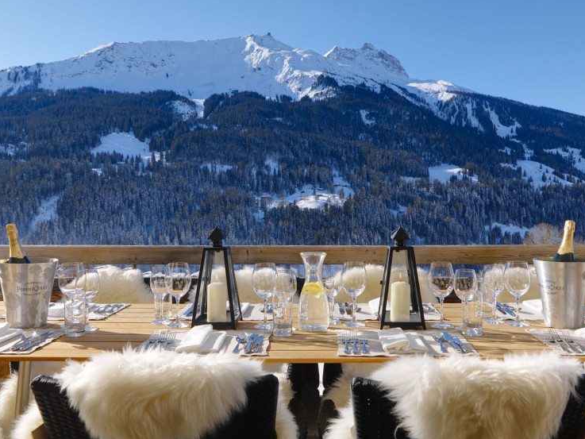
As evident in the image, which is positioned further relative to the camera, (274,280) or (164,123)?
(164,123)

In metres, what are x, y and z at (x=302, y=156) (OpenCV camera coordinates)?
(0.17, -0.96, 6.71)

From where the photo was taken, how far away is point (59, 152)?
7098mm

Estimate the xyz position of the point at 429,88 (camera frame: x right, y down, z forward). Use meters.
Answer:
(2.73, -2.60, 8.57)

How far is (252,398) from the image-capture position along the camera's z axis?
810 millimetres

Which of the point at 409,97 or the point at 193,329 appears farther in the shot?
the point at 409,97

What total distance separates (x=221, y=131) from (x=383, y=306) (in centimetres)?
614

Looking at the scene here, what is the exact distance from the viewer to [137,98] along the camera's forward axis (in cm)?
823

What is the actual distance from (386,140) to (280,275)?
234 inches

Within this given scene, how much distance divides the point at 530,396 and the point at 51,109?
8942mm

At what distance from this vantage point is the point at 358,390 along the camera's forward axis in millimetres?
813

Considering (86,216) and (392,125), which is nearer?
(86,216)

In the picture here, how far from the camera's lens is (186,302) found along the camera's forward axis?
6.91ft

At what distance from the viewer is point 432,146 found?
6.80 metres

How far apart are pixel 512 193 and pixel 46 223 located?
246 inches

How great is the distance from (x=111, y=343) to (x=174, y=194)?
486 cm

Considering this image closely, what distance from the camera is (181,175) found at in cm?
632

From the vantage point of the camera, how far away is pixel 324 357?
116 centimetres

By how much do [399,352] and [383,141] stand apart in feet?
20.1

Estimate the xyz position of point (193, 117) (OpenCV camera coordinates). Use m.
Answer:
(-1.69, -1.74, 7.60)

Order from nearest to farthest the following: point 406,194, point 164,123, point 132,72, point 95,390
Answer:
point 95,390, point 406,194, point 164,123, point 132,72

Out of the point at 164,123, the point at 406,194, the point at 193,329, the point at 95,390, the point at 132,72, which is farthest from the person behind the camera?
the point at 132,72

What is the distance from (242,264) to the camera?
257 centimetres
